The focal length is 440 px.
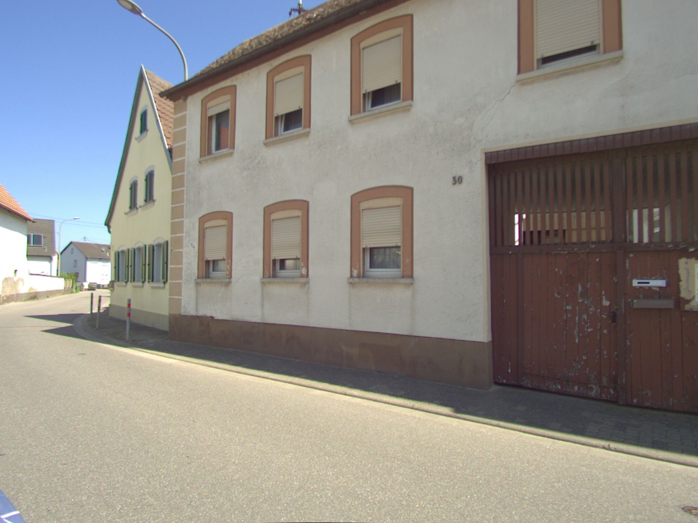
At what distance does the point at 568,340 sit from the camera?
5.94 m

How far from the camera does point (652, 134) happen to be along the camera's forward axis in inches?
208

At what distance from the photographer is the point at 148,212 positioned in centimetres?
1397

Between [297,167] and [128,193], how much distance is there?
10.8m

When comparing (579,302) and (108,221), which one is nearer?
(579,302)

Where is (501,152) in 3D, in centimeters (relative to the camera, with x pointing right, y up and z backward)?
(211, 147, -621)

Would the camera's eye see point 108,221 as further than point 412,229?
Yes

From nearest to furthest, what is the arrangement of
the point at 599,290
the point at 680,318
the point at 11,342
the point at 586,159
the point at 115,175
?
the point at 680,318 → the point at 599,290 → the point at 586,159 → the point at 11,342 → the point at 115,175

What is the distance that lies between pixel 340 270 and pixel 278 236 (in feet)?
5.43

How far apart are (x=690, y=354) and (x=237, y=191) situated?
25.5ft

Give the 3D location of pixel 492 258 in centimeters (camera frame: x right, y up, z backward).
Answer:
(207, 5, -647)

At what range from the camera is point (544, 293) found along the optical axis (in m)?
6.12

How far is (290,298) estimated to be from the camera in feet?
26.9

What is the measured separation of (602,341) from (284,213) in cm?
553

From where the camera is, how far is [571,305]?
5933mm

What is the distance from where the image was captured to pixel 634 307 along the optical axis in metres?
5.54

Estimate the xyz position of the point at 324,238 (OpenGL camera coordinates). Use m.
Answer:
(-0.45, 0.40, -7.80)

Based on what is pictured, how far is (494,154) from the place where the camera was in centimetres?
622

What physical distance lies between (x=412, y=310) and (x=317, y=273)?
194 cm

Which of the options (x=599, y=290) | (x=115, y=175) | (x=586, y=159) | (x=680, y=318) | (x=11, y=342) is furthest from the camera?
(x=115, y=175)

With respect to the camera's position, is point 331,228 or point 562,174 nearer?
point 562,174

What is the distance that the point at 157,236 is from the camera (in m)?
13.2

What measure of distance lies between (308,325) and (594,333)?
14.5 ft
